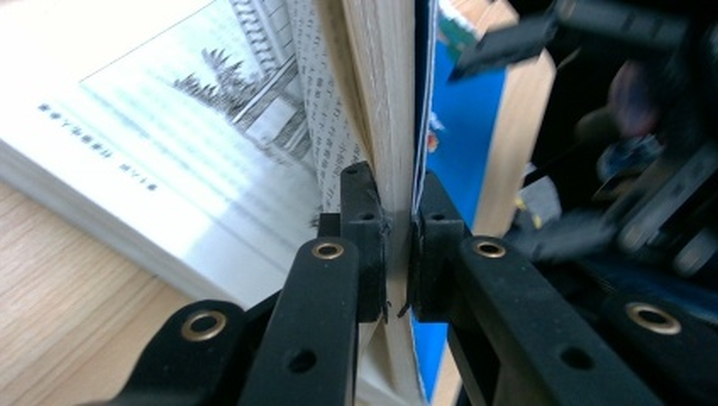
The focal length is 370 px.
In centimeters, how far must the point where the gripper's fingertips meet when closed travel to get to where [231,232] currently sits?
5.5

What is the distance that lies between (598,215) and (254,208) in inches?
5.43

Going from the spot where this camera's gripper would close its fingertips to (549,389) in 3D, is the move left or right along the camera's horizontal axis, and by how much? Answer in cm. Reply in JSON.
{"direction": "right", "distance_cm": 1.9}

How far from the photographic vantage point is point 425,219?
0.271 ft

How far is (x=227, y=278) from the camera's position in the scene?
0.121 m

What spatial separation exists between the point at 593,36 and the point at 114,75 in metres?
0.175

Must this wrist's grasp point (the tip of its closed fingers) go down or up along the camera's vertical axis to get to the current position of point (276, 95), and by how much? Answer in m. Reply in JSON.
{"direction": "up", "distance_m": 0.043}

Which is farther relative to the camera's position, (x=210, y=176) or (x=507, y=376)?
(x=210, y=176)

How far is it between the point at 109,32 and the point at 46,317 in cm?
9.0

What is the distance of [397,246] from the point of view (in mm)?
95

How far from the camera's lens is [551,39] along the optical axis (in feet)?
0.487

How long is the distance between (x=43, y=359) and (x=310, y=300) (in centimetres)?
9.7

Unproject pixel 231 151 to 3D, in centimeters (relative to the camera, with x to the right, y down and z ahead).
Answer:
(-4.8, -1.9, 13.7)

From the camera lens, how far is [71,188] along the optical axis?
0.359ft

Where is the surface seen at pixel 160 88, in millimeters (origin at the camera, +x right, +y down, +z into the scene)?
(-68, -39, 125)

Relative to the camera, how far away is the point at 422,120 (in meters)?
0.086

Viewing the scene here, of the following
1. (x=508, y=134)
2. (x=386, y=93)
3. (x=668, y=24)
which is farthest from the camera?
(x=508, y=134)

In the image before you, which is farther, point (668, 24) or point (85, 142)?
point (668, 24)

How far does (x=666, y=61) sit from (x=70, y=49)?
0.688 ft

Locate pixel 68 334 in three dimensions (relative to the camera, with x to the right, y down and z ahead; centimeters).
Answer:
(-8.7, 3.9, 10.9)

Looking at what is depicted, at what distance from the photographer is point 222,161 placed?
0.436ft

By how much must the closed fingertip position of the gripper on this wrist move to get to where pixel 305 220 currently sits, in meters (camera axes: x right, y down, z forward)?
(-0.027, 0.012, 0.046)

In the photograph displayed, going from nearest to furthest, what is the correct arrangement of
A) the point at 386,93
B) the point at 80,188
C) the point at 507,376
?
the point at 507,376, the point at 386,93, the point at 80,188

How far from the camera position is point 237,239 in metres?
0.129

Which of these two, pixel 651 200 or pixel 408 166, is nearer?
pixel 408 166

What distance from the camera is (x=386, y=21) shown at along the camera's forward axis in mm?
77

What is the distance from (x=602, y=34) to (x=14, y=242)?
0.216 m
